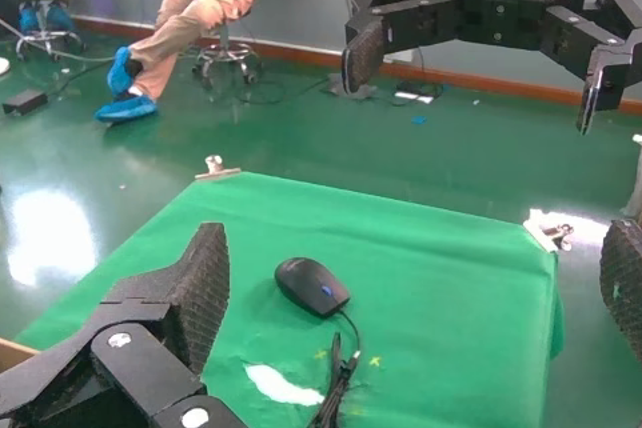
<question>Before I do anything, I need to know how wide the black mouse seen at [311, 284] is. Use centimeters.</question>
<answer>5.8 centimeters.</answer>
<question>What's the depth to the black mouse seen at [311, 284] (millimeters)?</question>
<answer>722 millimeters.</answer>
